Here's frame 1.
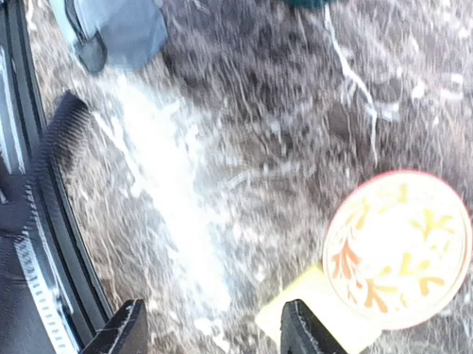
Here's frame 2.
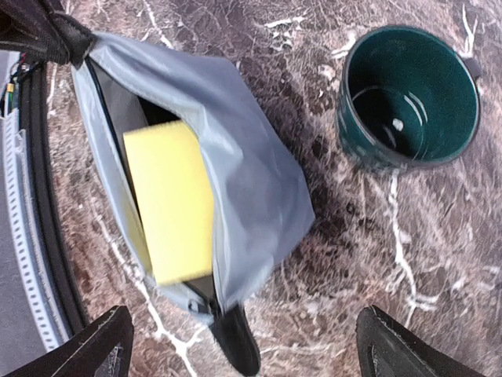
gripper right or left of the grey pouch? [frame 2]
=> right
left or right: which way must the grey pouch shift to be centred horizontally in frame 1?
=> right
